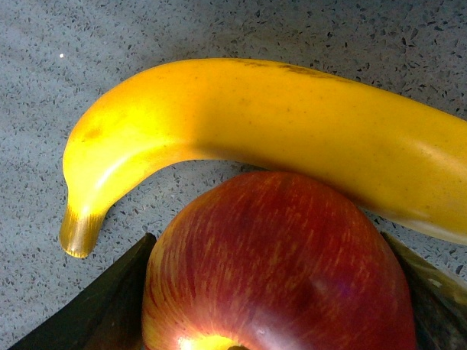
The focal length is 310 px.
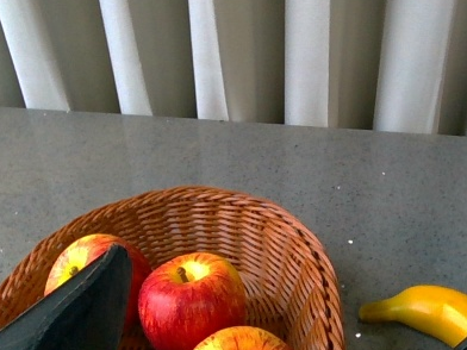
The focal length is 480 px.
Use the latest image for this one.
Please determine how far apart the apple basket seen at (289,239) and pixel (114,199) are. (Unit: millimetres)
Approximately 255 mm.
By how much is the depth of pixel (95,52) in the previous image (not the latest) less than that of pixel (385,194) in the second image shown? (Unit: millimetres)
350 mm.
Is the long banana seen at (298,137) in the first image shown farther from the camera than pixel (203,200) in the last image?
Nope.
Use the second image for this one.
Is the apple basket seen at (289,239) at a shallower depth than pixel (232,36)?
Yep.
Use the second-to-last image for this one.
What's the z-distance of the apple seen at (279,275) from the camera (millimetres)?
Approximately 62 mm.
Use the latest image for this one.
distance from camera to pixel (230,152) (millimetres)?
Approximately 636 mm.
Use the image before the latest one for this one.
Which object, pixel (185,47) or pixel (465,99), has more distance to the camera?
Pixel (185,47).
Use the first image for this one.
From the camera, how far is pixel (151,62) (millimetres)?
Approximately 167 mm.
